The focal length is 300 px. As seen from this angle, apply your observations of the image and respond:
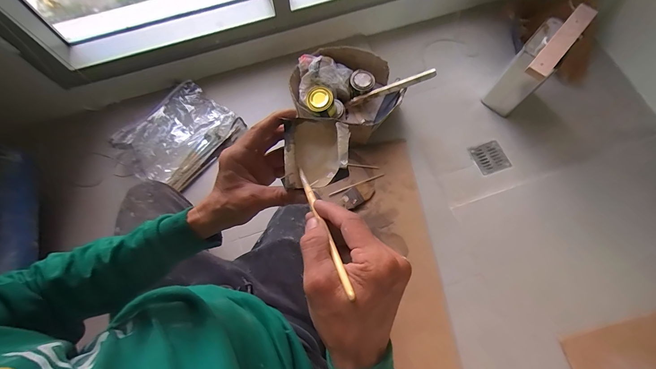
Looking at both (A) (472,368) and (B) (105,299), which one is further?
(A) (472,368)

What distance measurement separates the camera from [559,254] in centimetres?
79.8

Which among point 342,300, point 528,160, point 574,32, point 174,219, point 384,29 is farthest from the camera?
point 384,29

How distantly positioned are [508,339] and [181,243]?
0.814 meters

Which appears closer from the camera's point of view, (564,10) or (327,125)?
(327,125)

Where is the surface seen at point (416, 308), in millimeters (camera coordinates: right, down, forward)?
(208, 292, 708)

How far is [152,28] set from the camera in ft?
3.045

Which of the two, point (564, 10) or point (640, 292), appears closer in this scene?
point (640, 292)

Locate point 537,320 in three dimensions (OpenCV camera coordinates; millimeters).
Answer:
(525, 343, 757)

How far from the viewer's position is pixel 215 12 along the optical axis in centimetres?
90.0

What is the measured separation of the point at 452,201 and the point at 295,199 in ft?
2.244

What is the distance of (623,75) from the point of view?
1.077 meters

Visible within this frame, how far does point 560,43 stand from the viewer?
2.569 ft

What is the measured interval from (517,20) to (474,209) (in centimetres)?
75.0

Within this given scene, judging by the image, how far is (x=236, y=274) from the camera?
21.68 inches

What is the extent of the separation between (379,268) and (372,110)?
812 millimetres

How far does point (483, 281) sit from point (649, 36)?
3.264 feet

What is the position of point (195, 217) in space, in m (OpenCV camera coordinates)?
(-0.147, 0.037, 0.335)

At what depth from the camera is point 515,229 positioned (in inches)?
32.97

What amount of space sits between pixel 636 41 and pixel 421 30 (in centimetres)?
71.4

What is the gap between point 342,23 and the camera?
3.301ft

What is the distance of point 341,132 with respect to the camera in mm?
326

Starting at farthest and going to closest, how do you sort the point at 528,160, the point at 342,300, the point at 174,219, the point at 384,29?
the point at 384,29 → the point at 528,160 → the point at 174,219 → the point at 342,300
